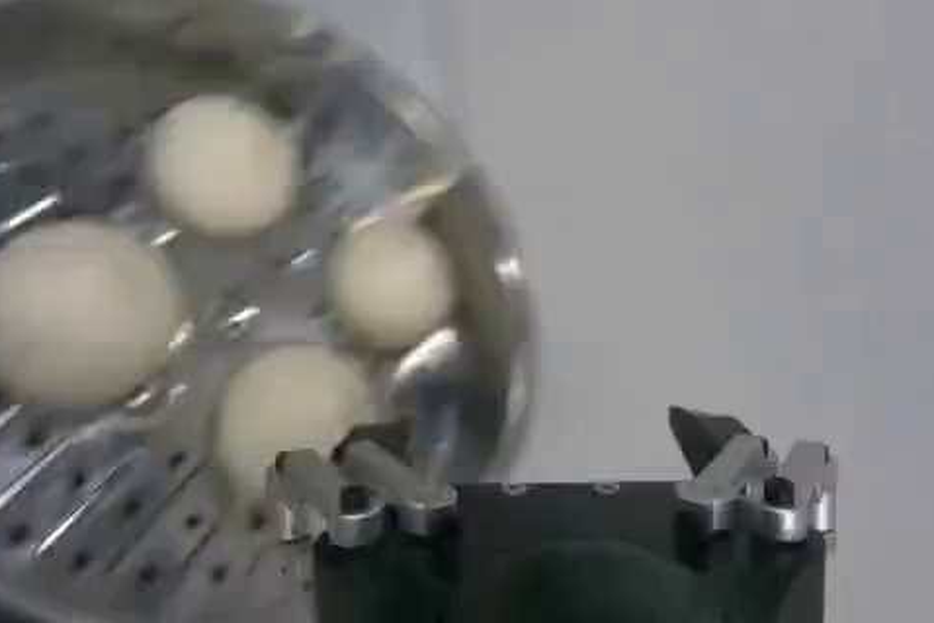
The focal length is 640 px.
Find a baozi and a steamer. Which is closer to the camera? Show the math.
Baozi: pixel (71, 311), depth ≈ 23.5 cm
Steamer: pixel (471, 256), depth ≈ 37.4 cm
Compare the depths: 23.5 < 37.4
Closer: baozi
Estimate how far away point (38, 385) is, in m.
0.237
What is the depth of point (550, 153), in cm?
63.2
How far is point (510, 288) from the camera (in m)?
0.355
